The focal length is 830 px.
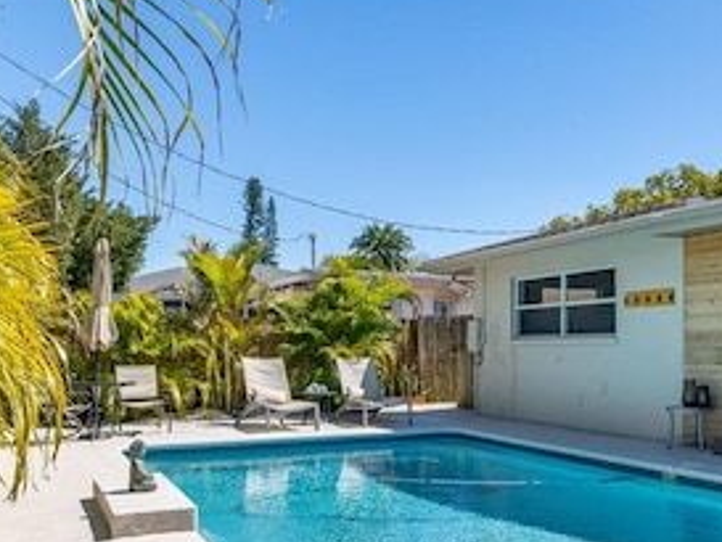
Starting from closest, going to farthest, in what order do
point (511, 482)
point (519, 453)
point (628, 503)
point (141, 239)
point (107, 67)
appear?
1. point (107, 67)
2. point (628, 503)
3. point (511, 482)
4. point (519, 453)
5. point (141, 239)

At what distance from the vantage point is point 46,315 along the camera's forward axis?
3.41 meters

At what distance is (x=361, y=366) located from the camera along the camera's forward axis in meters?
15.2

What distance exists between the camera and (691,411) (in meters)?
10.7

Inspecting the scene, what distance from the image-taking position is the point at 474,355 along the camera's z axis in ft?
53.2

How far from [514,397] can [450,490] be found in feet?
19.3

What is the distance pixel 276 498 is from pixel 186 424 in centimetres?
571

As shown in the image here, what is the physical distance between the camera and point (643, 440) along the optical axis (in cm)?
1145

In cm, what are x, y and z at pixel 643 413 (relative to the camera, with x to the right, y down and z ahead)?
(418, 211, 1169)

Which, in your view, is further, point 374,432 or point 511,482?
point 374,432

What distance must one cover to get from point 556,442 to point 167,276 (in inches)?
1148

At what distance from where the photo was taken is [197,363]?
16.1 meters

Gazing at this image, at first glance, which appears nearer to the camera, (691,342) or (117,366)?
(691,342)

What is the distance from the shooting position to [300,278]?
35723 mm

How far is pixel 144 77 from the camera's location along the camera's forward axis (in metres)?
2.20

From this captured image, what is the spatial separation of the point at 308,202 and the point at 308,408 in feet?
64.5

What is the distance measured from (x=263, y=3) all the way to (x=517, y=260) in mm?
13239

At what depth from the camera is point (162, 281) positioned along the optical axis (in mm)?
36854

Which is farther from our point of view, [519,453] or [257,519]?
[519,453]

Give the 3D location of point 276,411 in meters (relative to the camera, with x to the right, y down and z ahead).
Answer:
(-1.31, 2.31, 13.88)

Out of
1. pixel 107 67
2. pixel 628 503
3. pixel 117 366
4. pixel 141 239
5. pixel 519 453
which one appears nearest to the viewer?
pixel 107 67

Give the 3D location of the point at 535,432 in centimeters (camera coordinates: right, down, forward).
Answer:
(273, 253, 1263)

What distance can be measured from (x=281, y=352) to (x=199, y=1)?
46.7 feet
